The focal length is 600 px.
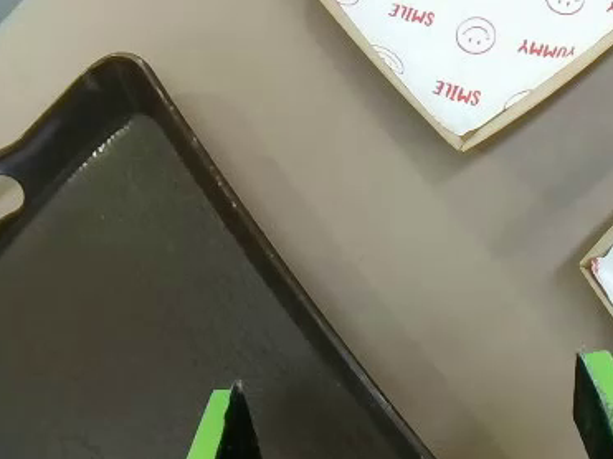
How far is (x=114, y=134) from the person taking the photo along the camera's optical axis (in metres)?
0.292

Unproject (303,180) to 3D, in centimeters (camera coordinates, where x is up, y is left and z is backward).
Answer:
(2.1, 0.2, -26.3)

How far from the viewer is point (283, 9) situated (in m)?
0.274

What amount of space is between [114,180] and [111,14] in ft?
0.315

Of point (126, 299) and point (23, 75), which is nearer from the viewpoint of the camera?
point (126, 299)

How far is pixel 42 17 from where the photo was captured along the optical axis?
323 millimetres

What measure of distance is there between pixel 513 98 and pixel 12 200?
0.266 metres

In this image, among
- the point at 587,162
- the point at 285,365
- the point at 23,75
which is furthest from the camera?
the point at 23,75

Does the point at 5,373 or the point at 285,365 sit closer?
the point at 285,365

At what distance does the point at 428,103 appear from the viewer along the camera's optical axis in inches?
9.77

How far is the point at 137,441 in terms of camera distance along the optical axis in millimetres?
271

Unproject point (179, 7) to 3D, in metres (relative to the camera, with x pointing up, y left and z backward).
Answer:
(0.113, 0.069, -0.292)

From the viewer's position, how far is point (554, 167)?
23.2 centimetres

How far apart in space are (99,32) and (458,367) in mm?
252

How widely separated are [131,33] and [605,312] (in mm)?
268

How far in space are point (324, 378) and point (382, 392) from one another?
2.5cm

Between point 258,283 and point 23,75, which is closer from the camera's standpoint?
point 258,283

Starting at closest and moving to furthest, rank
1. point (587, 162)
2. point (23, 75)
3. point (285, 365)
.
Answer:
1. point (587, 162)
2. point (285, 365)
3. point (23, 75)

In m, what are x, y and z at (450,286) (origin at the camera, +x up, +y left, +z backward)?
(-0.024, -0.059, -0.241)

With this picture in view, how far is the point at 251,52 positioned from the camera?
27.7 centimetres

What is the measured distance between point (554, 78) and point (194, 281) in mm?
182

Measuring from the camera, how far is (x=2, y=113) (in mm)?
323

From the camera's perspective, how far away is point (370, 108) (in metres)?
0.257
